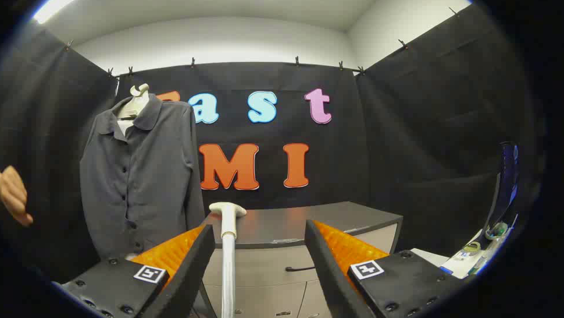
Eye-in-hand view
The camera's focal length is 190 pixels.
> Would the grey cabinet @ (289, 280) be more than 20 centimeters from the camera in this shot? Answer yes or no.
Yes
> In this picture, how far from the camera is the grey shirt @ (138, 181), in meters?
It's 0.443 meters away.
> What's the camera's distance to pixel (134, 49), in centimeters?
Around 144.7 centimeters.
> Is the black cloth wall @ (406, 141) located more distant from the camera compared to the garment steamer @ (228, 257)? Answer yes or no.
Yes
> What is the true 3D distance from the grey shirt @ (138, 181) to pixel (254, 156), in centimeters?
84.6 centimeters
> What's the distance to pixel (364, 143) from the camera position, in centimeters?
The depth is 139.7 centimeters.
